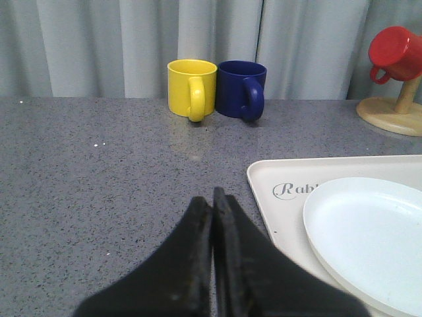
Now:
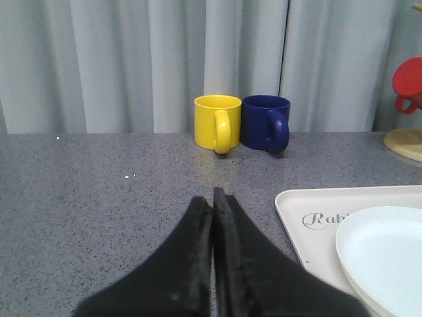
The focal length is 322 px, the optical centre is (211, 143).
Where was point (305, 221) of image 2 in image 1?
[275, 191]
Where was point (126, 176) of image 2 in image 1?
[95, 144]
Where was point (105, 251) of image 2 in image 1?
[72, 224]
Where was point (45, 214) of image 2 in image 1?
[8, 185]
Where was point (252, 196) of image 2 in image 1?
[225, 166]
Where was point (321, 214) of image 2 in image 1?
[291, 185]
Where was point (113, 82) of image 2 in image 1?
[79, 41]
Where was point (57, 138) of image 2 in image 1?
[21, 101]
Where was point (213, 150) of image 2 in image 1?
[187, 118]
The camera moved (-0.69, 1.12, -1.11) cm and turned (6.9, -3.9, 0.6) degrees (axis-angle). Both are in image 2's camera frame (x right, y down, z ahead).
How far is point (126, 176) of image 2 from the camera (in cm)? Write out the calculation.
In image 1: (95, 144)
Lens distortion: small
Without the rotation = (95, 144) rotated by (-6.9, 3.9, -0.6) degrees = (119, 184)
Disparity in y = 184 - 176 = 8 px, too small to triangulate
Depth ≈ 50.0 cm
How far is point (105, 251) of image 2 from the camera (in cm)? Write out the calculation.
In image 1: (72, 224)
Lens distortion: small
Without the rotation = (72, 224) rotated by (-6.9, 3.9, -0.6) degrees = (94, 265)
Disparity in y = 265 - 251 = 14 px
Pixels from centre = 265 - 143 = 122 px
Depth = (focal length · move down - pixels from centre · move ahead) / disparity = (322 · 1.12 - 122 · (-1.11)) / 14 = (360.64 - (-135.42)) / 14 = 496.06 / 14 = 35.4 cm
